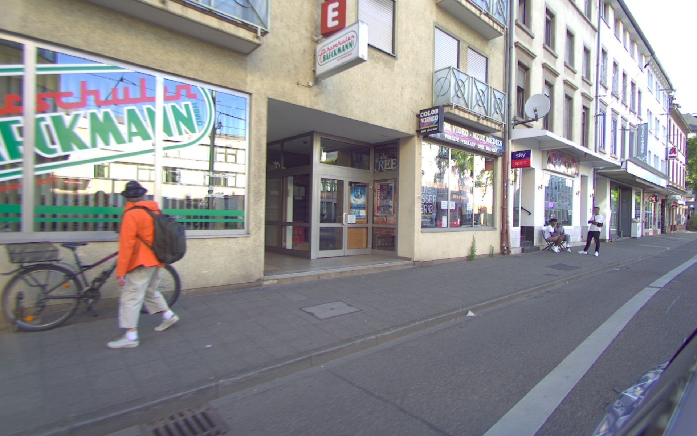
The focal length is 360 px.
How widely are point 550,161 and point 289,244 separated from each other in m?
11.0

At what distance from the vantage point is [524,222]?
14.2 meters

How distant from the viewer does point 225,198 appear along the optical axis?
285 inches

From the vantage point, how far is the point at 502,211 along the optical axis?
12.0m

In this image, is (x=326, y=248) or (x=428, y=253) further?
(x=326, y=248)

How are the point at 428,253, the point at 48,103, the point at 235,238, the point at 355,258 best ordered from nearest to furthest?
the point at 48,103
the point at 235,238
the point at 355,258
the point at 428,253

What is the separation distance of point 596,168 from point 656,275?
11.3 m

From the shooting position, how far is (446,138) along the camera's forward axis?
31.0 ft

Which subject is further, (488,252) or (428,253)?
(488,252)

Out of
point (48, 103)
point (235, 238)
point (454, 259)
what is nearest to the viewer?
point (48, 103)

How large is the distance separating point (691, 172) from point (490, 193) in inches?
2027

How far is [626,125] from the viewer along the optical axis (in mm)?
23141

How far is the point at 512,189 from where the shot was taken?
1235 centimetres

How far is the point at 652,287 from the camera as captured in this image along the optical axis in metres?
7.80

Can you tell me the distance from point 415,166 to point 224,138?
15.6 ft

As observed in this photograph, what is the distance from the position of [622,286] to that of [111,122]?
10114 mm

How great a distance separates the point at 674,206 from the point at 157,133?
46.7 m

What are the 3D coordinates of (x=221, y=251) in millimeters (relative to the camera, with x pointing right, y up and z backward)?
(-1950, -576, -5764)

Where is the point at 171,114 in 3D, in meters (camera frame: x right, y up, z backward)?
(-2.54, 1.40, -5.30)

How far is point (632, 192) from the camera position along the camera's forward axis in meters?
24.8

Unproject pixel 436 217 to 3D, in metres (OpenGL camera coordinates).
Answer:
(2.67, -0.11, -10.34)

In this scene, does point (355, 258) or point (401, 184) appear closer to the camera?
point (355, 258)

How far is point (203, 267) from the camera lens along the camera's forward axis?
219 inches
